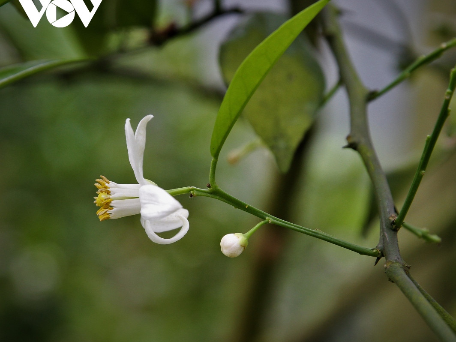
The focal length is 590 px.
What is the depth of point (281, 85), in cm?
18.8
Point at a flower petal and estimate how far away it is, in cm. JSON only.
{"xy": [136, 146], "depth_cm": 14.6}
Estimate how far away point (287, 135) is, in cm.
17.6
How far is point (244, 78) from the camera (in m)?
0.141
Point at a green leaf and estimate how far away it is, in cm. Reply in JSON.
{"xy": [259, 71], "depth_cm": 14.1}
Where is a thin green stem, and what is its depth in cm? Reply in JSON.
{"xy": [273, 219], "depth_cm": 13.7}
